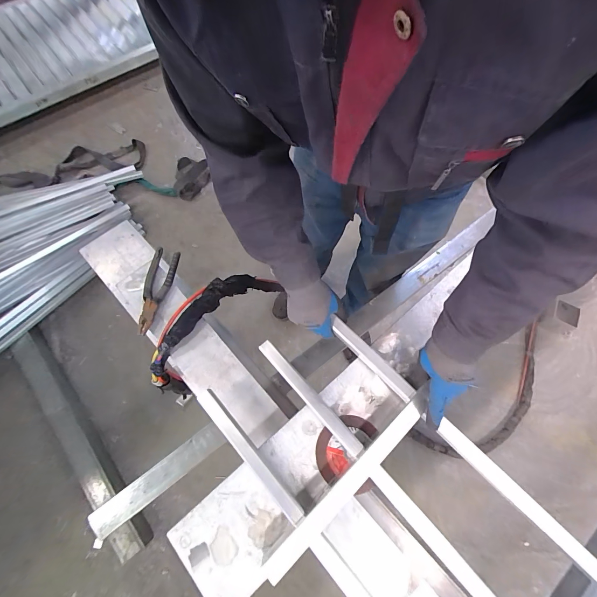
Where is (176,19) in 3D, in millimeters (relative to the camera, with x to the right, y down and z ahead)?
(-96, -221, 238)

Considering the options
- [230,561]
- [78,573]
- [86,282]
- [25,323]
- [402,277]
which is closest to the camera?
[230,561]

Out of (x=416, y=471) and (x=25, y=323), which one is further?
(x=25, y=323)

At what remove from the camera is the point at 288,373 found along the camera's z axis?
0.53 metres

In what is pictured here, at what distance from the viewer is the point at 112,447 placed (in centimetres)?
121.8

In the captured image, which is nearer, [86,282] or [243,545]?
[243,545]

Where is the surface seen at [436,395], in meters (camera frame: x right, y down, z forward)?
(0.228, 0.160, 0.496)

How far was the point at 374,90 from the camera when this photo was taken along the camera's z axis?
0.21 metres

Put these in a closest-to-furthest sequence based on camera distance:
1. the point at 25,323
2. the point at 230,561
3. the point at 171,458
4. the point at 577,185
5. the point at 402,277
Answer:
1. the point at 577,185
2. the point at 230,561
3. the point at 171,458
4. the point at 402,277
5. the point at 25,323

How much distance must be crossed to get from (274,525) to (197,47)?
2.066ft

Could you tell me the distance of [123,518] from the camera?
66.4cm

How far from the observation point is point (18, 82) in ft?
1.58

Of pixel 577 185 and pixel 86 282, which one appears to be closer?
pixel 577 185

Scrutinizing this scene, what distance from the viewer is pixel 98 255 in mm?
810

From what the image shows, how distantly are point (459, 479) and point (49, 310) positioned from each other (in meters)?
2.04

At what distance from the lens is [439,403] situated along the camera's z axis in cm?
49.4

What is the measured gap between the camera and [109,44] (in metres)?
0.66

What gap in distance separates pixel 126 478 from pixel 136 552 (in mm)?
237

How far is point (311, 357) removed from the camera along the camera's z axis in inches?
30.53

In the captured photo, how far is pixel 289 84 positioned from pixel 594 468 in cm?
166.6

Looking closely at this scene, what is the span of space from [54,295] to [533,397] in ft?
7.67

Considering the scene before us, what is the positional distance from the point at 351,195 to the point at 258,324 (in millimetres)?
871

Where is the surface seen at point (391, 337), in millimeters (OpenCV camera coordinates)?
(189, 78, 606)
